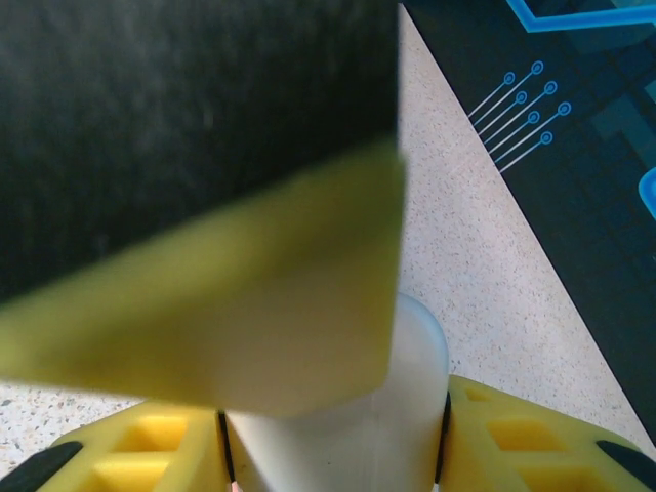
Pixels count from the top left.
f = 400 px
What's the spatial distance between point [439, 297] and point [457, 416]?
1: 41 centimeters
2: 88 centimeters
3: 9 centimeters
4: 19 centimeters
1
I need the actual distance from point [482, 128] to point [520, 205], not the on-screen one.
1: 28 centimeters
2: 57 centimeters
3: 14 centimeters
3
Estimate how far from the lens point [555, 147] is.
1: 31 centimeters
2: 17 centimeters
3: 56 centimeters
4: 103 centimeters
3
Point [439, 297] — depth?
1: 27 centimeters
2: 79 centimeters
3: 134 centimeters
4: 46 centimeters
4
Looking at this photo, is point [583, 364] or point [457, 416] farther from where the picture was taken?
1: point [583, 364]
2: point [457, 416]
1
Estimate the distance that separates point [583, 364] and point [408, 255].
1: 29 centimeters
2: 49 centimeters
1
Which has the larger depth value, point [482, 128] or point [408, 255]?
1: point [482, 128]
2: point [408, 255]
1
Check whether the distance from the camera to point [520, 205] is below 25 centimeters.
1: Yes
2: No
2
